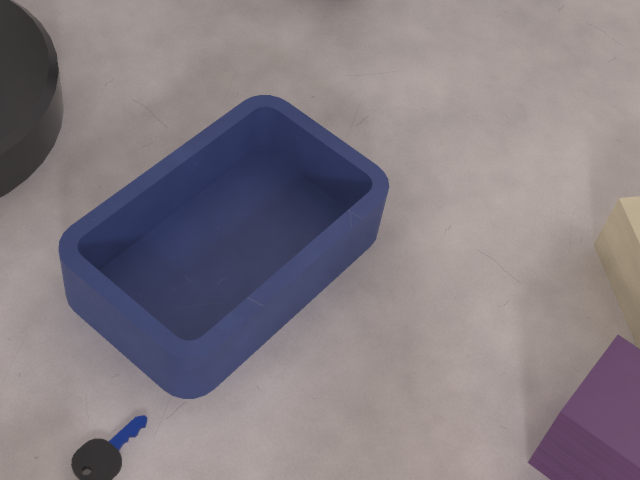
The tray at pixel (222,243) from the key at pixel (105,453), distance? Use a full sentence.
The Euclidean distance from the tray at pixel (222,243) to the key at pixel (105,453) measures 116 mm.
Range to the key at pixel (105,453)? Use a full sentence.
The distance from the camera to the key at pixel (105,453) is 410 mm.
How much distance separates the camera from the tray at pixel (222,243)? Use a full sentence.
From where the picture was taken, the tray at pixel (222,243) is about 479 mm away.
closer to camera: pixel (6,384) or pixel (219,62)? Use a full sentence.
Looking at pixel (6,384) and pixel (219,62), what sits nearer the lens is pixel (6,384).
